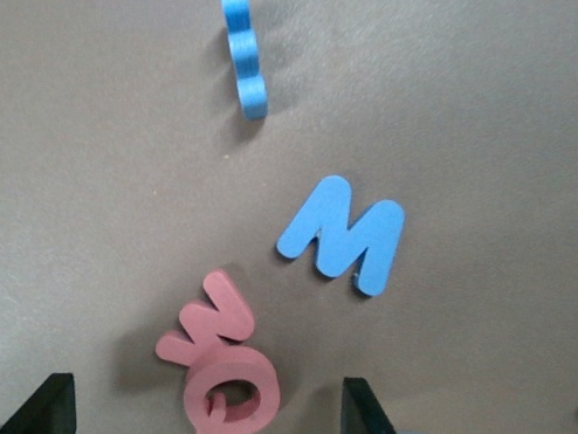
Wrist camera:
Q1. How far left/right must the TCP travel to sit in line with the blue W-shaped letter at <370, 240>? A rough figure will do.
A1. right 5 centimetres

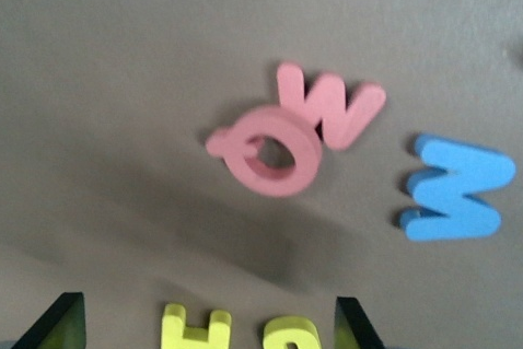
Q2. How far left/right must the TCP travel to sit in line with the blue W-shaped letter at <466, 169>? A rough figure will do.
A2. right 9 centimetres

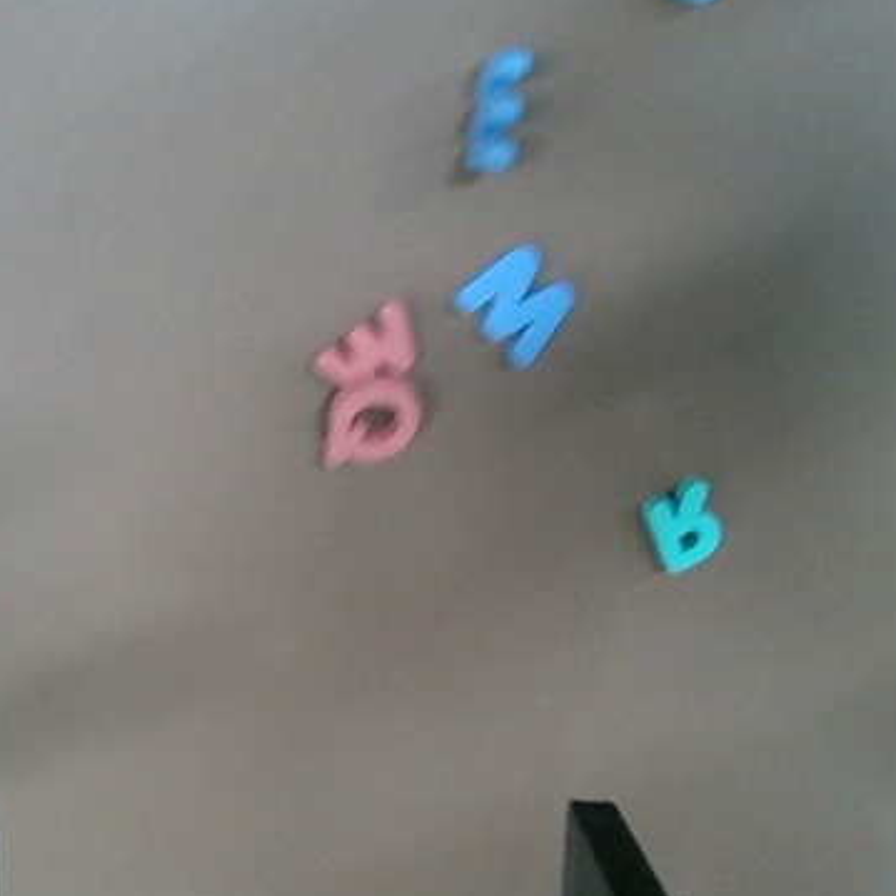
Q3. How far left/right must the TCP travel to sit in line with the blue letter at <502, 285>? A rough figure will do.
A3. right 7 centimetres

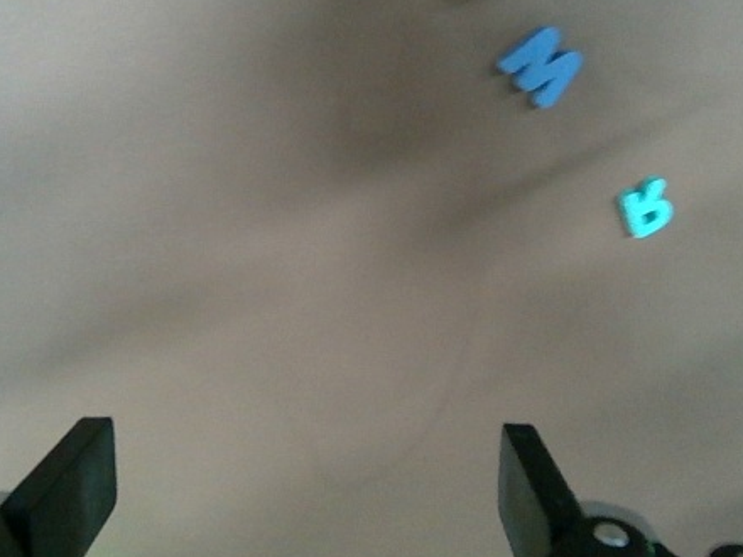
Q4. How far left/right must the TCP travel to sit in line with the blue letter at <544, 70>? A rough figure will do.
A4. right 11 centimetres

